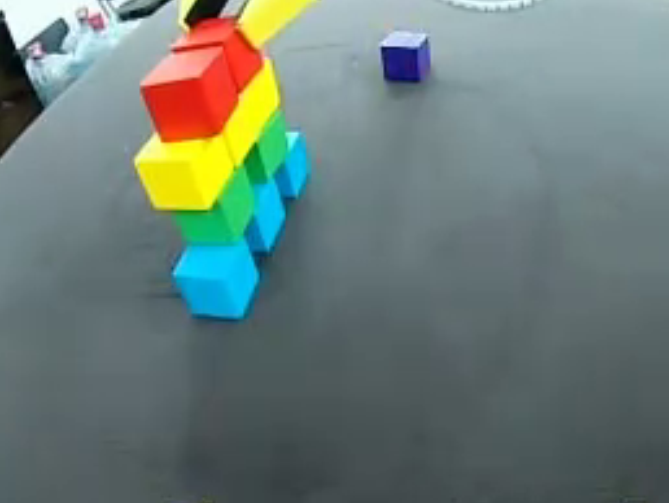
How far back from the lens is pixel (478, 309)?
25.2 centimeters
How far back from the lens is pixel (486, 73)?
41.6 centimeters
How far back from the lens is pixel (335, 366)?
24.3 centimeters
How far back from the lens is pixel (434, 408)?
21.9 centimeters
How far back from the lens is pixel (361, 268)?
28.4 centimeters
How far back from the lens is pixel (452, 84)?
41.0 centimeters
